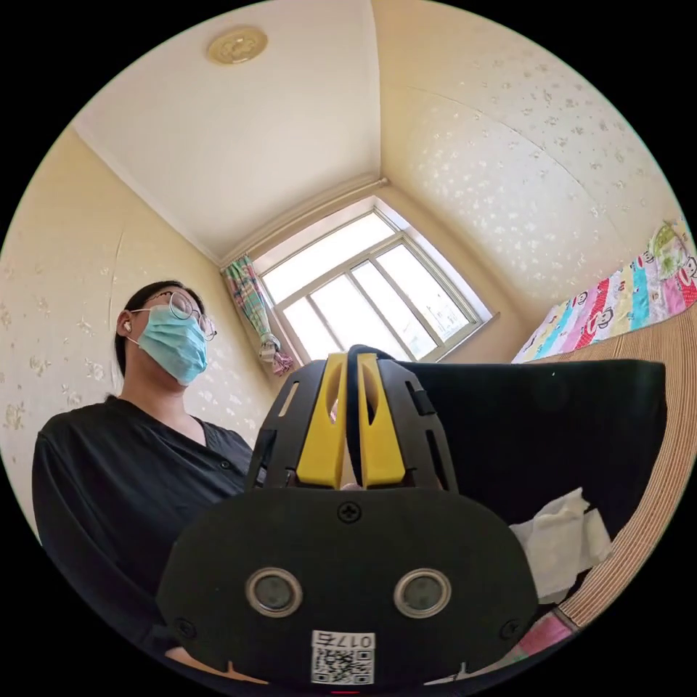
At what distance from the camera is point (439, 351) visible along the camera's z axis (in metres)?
1.686

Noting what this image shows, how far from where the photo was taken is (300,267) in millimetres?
1996

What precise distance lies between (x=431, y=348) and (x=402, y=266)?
34.78 inches

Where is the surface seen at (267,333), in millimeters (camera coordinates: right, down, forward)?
(-659, -174, 1560)

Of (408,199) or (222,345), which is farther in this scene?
(408,199)

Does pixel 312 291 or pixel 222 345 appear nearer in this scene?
pixel 222 345

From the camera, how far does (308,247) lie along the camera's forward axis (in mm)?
2030

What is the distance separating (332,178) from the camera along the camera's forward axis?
64.74 inches

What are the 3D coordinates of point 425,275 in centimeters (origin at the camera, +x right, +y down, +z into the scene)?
(78.1, -80.6, 188.1)

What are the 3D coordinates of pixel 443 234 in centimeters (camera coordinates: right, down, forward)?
(93.8, -119.3, 168.4)

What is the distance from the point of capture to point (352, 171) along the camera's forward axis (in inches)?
65.75

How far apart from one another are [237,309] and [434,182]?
2.200m

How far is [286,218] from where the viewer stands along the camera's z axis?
1773 mm

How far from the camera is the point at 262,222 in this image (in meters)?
1.730

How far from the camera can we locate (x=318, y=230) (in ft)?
6.313

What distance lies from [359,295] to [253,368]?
1.148 m

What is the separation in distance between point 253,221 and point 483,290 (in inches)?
91.27

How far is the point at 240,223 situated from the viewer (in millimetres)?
1592

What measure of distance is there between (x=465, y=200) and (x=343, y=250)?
1299 mm

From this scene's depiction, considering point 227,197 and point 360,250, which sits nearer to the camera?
point 227,197

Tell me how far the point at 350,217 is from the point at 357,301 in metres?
1.056
